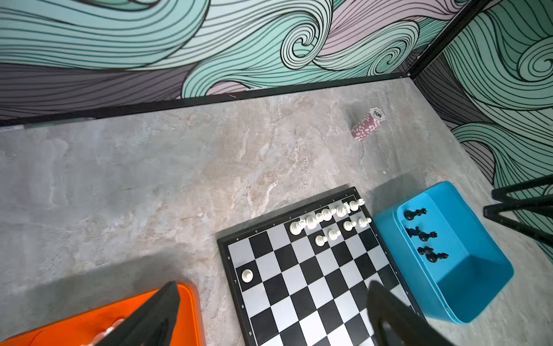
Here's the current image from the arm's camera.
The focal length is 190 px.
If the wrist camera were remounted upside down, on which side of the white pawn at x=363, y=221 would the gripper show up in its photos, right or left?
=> Right.
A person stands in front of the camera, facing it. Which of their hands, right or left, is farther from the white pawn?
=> Right.
